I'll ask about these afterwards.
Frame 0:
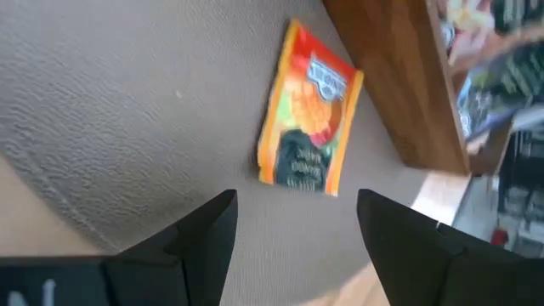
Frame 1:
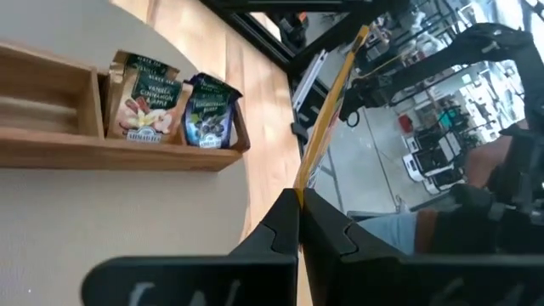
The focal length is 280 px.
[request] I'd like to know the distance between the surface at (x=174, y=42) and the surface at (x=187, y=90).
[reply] About 18.2 centimeters.
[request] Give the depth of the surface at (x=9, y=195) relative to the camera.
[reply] About 19.5 centimeters.
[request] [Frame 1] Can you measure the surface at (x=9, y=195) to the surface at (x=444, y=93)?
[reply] About 536.7 centimeters.
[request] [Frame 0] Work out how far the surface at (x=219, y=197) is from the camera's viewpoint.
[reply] About 9.6 centimeters.
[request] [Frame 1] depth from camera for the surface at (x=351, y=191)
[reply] About 287.7 centimeters.
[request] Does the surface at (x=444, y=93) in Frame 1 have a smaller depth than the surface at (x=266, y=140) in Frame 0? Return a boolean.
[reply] False
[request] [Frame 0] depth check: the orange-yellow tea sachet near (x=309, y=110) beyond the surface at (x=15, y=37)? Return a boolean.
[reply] True
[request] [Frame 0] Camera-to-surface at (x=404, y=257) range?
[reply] About 7.6 centimeters.
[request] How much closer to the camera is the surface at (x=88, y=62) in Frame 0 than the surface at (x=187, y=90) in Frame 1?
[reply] 19.3 centimeters.
